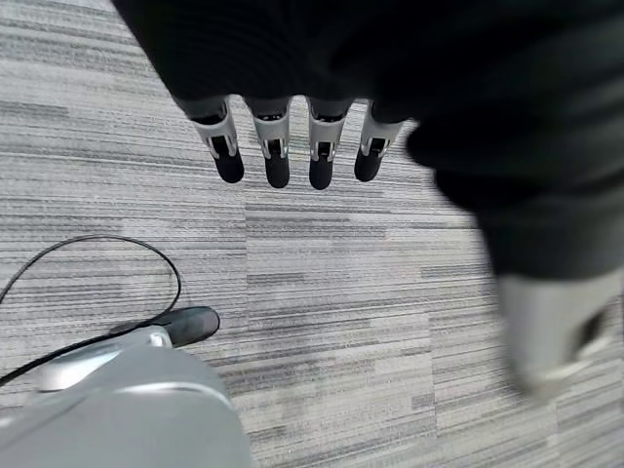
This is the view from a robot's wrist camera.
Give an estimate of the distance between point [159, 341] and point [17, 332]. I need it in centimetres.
27.3

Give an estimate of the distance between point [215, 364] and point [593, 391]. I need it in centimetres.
121.7

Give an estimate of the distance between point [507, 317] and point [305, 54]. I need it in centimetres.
12.3

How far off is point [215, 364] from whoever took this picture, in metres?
0.608

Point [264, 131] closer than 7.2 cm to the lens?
No.

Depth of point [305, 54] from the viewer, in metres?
0.066

